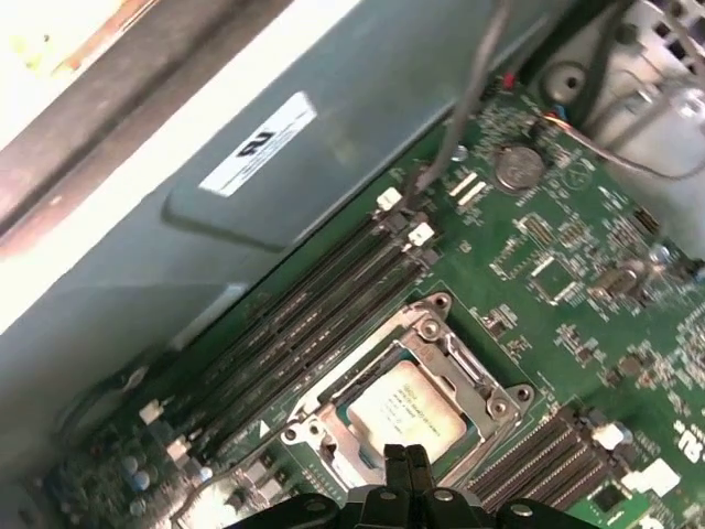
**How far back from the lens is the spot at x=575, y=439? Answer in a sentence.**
The camera is 190 millimetres from the spot at x=575, y=439.

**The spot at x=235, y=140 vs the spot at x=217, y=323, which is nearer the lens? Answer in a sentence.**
The spot at x=235, y=140 is in front.

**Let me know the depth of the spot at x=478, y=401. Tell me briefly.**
Maybe 193 millimetres.

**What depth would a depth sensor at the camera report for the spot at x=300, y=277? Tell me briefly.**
Roughly 206 millimetres.

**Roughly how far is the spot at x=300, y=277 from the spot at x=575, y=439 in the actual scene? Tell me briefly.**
~142 millimetres

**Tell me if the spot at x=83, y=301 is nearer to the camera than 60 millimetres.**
nope

